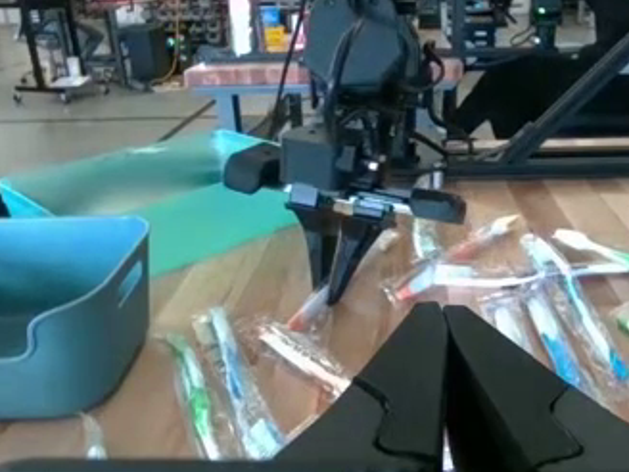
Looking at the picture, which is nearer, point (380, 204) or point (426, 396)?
point (426, 396)

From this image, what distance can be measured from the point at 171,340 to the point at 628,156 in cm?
59.7

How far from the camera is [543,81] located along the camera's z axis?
1683 mm

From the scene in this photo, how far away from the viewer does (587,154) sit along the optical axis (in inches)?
29.91

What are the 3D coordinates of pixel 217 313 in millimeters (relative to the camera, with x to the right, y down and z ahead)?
(-72, 59, 486)

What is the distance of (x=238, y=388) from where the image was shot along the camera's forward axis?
0.395 m

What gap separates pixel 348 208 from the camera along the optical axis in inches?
17.78

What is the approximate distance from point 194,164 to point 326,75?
42.2 cm

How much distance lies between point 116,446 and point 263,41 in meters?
1.815

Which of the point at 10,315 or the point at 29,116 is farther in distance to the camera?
the point at 29,116

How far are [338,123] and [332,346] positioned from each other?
15.4 centimetres

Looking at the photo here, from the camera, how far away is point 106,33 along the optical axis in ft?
17.200

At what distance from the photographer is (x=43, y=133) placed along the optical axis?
4769mm

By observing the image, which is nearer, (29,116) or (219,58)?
(219,58)

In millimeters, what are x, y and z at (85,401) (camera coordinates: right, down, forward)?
(-136, 100, 390)

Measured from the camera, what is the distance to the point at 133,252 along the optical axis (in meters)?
0.418

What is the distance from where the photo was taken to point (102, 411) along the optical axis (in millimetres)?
393

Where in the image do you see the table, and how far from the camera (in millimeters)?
(553, 405), 67 millimeters
